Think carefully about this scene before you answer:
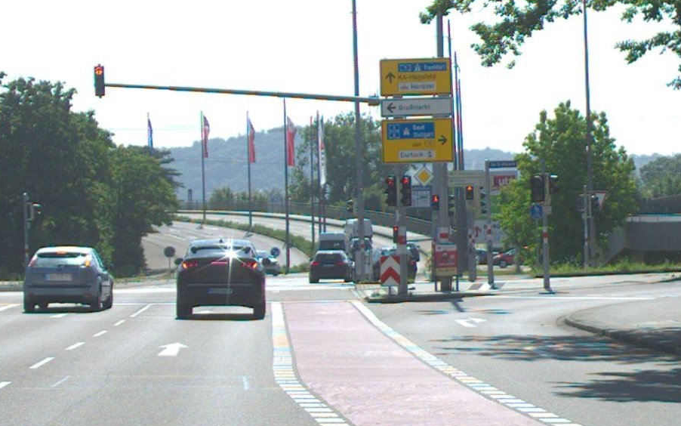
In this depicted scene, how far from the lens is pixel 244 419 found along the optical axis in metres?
22.5

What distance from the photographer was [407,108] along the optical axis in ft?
230

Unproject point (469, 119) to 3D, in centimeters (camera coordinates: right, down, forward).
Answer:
(348, -250, 6987)

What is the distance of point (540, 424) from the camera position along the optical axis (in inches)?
864

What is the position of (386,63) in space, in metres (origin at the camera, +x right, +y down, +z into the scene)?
(1.23, -4.02, 70.08)

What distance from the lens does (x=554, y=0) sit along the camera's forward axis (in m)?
49.6

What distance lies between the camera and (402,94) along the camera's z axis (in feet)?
229

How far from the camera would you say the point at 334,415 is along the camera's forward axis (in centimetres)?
2281

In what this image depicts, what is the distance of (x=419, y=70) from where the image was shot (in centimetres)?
7002

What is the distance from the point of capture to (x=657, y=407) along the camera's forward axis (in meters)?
24.1

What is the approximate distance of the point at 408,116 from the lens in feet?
230

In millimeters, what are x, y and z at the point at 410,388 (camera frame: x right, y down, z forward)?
(733, 1839, 27252)
